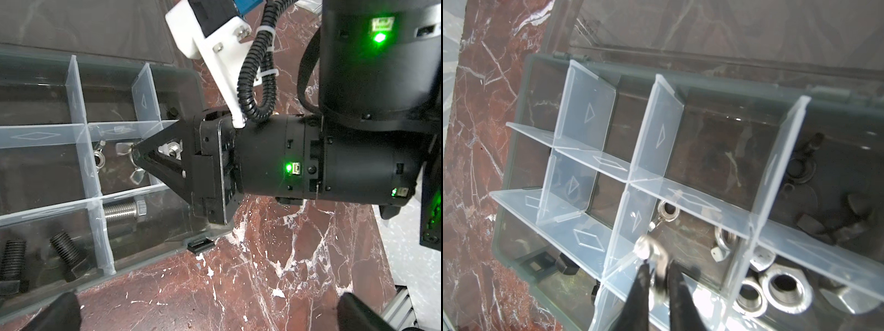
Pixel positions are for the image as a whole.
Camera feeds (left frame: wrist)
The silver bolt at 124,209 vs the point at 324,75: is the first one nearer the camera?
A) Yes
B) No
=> B) No
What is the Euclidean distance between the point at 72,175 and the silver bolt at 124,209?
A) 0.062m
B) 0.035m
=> A) 0.062m
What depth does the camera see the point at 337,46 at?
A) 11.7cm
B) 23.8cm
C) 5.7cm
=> A) 11.7cm
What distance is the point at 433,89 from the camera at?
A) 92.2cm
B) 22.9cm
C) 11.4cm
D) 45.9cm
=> C) 11.4cm
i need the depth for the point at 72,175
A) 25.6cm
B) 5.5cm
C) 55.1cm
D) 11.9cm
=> A) 25.6cm
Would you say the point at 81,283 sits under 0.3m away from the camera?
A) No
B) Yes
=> B) Yes
